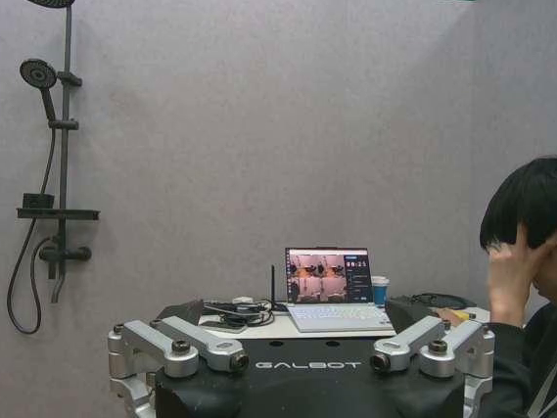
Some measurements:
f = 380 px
> Estimate the camera's range to point (272, 251).
About 1.72 metres
> how far away is point (41, 32) from the camera in this shot
About 1.61 metres
> How far is point (234, 98) from where the picture was taken?
About 1.71 metres
> What's nearer the camera in this picture, point (357, 324) or point (370, 168)?
Point (357, 324)
> What's the distance to point (392, 176) from the camera position?
About 1.80 metres
> What's the depth of point (3, 290) in this frame?
About 1.55 metres
> So how far is point (392, 176) from point (272, 251)?
About 0.66 metres
> I need the actual distance from point (357, 324) to point (41, 32), not the on-screen one.
About 1.73 metres
